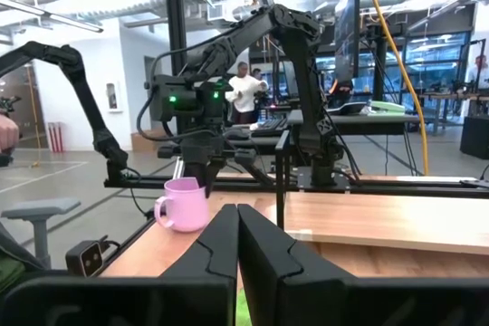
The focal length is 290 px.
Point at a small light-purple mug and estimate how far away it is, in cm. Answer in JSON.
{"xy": [183, 204], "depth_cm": 55.1}
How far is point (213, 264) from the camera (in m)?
0.062
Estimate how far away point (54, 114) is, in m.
5.186
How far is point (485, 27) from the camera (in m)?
4.220
